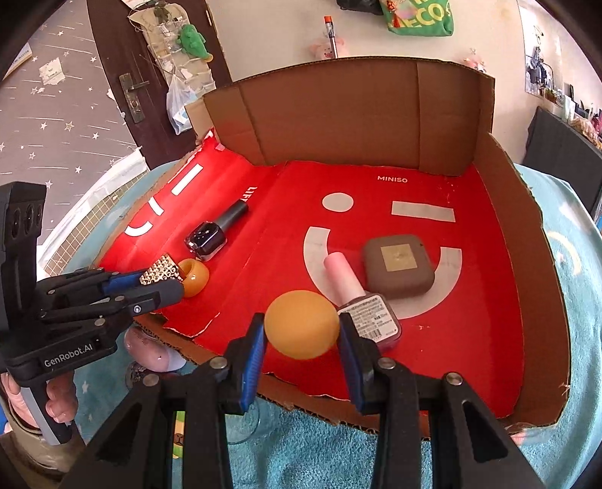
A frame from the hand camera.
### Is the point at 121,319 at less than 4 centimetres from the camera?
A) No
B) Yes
A)

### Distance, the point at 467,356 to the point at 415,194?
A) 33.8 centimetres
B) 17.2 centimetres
B)

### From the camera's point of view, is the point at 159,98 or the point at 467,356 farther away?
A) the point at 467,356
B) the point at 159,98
B)

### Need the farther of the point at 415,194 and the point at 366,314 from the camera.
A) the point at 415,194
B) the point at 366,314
A)

